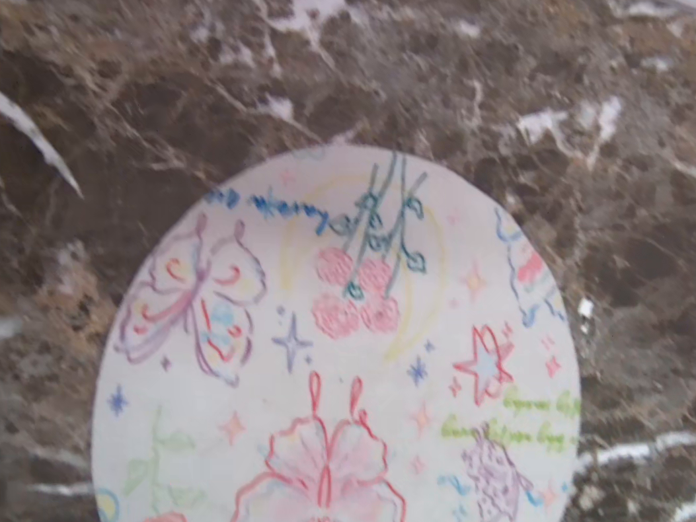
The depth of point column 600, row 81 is 7 in.
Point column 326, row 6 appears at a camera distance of 6 in.
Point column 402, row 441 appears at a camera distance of 6 in.
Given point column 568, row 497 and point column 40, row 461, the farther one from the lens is point column 568, row 497.
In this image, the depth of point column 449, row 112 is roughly 6 in.
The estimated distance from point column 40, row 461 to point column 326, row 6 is 7 in.
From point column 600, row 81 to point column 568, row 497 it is 6 in.
